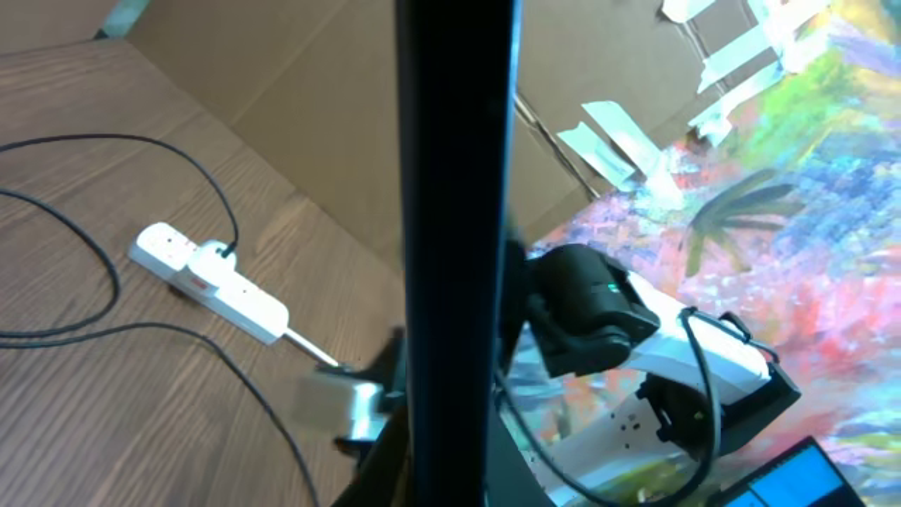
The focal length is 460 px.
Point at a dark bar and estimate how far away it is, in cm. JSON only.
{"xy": [458, 37], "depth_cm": 4.2}
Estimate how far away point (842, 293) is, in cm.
113.5
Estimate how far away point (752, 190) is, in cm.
97.6
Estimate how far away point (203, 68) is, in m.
0.80
